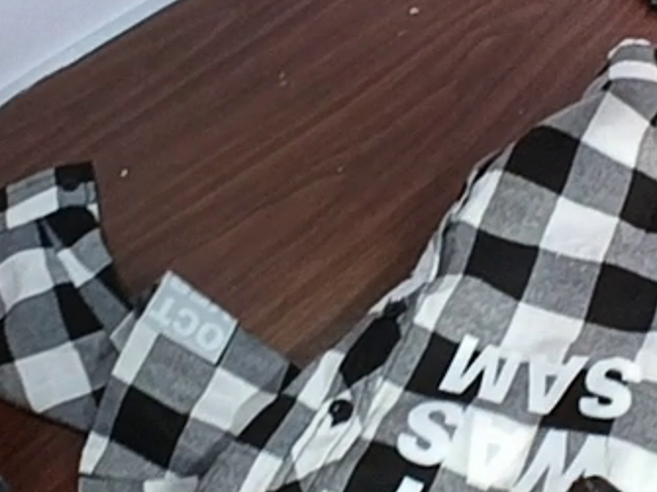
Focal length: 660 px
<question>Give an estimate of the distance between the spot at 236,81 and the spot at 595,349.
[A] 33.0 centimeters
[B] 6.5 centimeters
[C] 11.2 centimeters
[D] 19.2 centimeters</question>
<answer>[A] 33.0 centimeters</answer>
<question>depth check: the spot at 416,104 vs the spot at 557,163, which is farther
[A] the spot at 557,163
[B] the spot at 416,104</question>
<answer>[B] the spot at 416,104</answer>
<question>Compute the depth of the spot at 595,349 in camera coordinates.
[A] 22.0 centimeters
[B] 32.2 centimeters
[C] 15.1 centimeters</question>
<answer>[B] 32.2 centimeters</answer>
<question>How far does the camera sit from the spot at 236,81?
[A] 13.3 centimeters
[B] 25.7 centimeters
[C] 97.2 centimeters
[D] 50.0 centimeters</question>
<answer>[D] 50.0 centimeters</answer>
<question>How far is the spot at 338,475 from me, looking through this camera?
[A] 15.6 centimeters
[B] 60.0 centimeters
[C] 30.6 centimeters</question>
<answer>[C] 30.6 centimeters</answer>
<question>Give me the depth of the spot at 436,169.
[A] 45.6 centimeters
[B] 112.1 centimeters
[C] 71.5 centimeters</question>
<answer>[A] 45.6 centimeters</answer>
